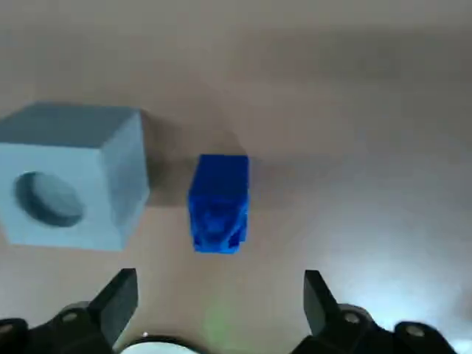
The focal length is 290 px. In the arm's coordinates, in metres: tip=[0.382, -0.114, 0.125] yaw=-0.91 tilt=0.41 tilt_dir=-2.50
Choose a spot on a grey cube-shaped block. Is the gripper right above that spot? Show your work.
Grey cube-shaped block: pixel (74, 186)
Spot straight below the gripper: (227, 211)
Offset right in the image ≈ -0.105 m
Offset up in the image ≈ 0.022 m
Image right, in the arm's axes = (cos(yaw), sin(yaw)) = (cos(-0.91), sin(-0.91)) = (0.614, -0.790)
Image up, in the arm's axes = (-sin(yaw), cos(yaw)) = (0.790, 0.614)
Move = offset right × image right + offset up × image up = -0.105 × (0.614, -0.790) + 0.022 × (0.790, 0.614) = (-0.047, 0.096) m
New position = tip + move = (0.382, -0.114) + (-0.047, 0.096) = (0.335, -0.018) m
Distance to move = √((-0.047)² + 0.096²) = 0.107 m
Lined up (within 0.02 m)? 0.107 ≥ 0.02, so no
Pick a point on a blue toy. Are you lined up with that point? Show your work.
Blue toy: pixel (218, 195)
Spot straight below the gripper: (227, 211)
Offset right in the image ≈ -0.007 m
Offset up in the image ≈ 0.007 m
Image right, in the arm's axes = (cos(yaw), sin(yaw)) = (cos(-0.91), sin(-0.91)) = (0.614, -0.790)
Image up, in the arm's axes = (-sin(yaw), cos(yaw)) = (0.790, 0.614)
Move = offset right × image right + offset up × image up = -0.007 × (0.614, -0.790) + 0.007 × (0.790, 0.614) = (0.001, 0.010) m
New position = tip + move = (0.382, -0.114) + (0.001, 0.010) = (0.383, -0.104) m
Distance to move = √(0.001² + 0.010²) = 0.010 m
Lined up (within 0.02 m)? 0.010 < 0.02, so yes
